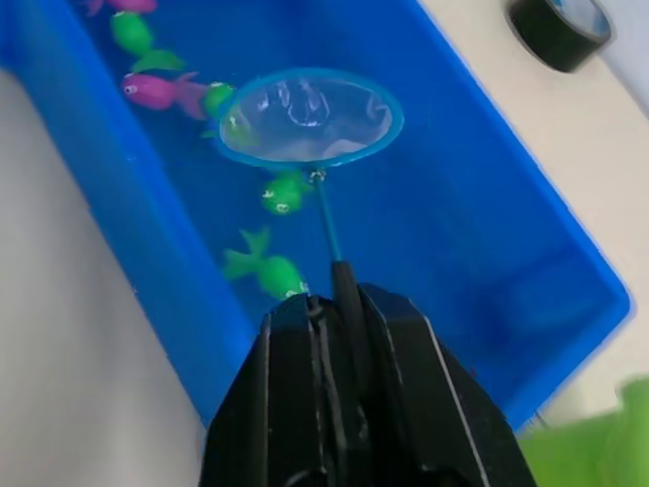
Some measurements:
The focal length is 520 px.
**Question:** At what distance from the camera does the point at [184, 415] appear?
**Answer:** 20.7cm

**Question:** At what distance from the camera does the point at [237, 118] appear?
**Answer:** 19.9cm

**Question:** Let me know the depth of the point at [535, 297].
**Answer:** 28.1cm

